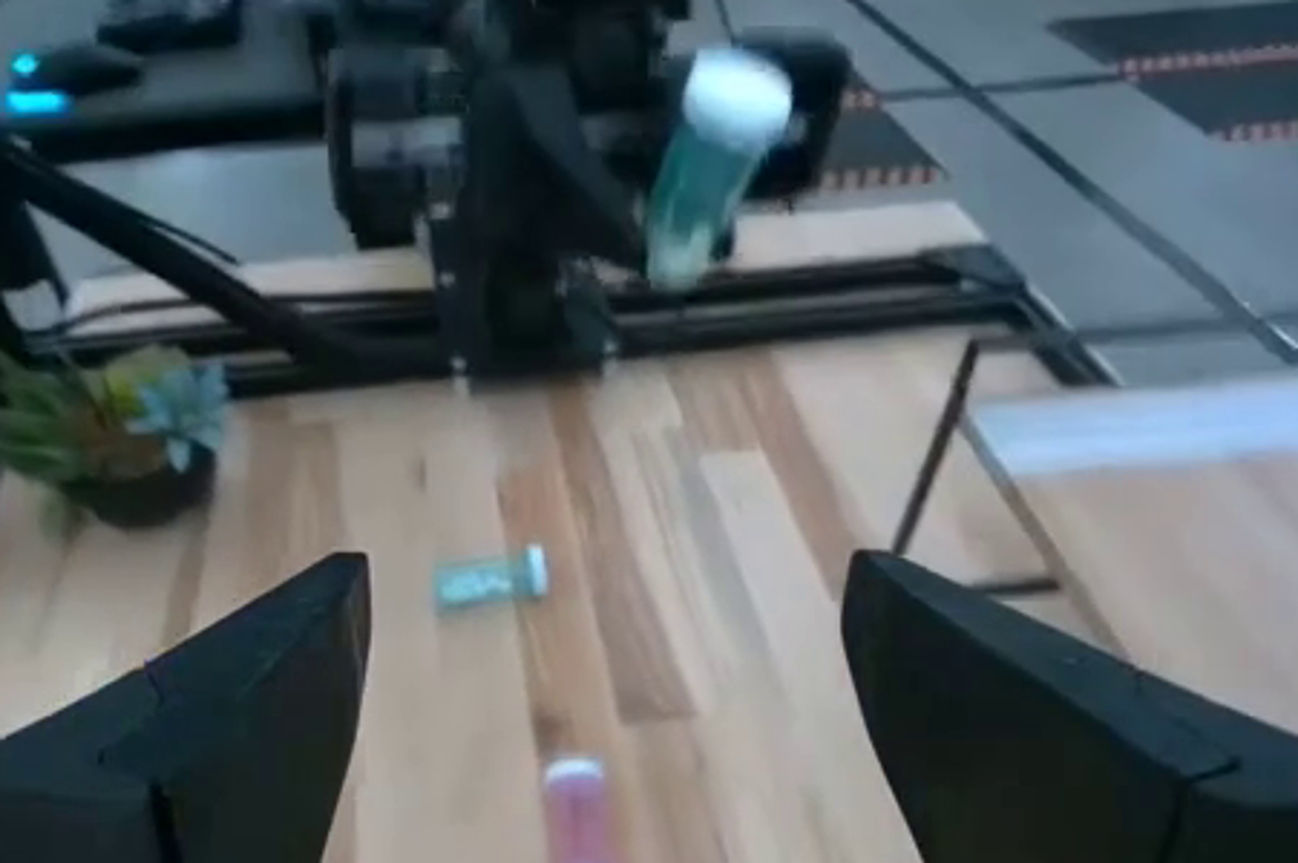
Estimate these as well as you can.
Q1. What is the depth of the white cap located at <738, 87> relative to the pink bottle located at <574, 775>, as seen from the camera: farther or closer?
A1. closer

Q2. At a 1.8 in opening, is the white cap located at <738, 87> narrow enough for the gripper fingers? (yes/no)
A2. Yes

Q3. Ignoring horizontal offset, is the white cap located at <738, 87> down or up from the pink bottle located at <574, 775> in the frame?
A3. up

